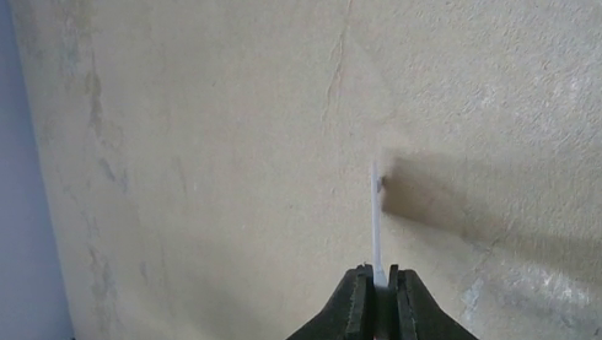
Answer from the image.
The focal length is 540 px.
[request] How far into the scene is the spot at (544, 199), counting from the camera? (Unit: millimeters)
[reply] The depth is 138 mm.
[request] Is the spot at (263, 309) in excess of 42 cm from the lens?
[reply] No.
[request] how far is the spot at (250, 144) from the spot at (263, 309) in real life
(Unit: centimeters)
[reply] Just about 8.9 cm.
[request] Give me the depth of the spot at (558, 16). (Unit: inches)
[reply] It's 5.0 in away.
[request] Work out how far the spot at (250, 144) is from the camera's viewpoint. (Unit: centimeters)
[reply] About 26.9 cm from the camera.
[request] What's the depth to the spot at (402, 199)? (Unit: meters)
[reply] Approximately 0.185 m.
